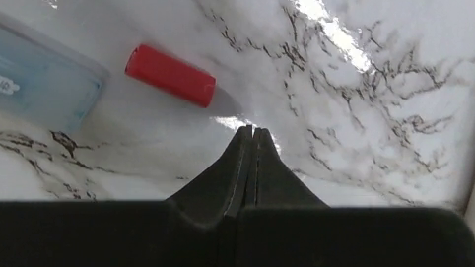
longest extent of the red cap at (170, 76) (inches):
1.2
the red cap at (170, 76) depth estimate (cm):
13.4
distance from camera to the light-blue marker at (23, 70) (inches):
4.5
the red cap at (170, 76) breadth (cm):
1.1
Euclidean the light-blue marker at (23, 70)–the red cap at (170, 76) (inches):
1.7
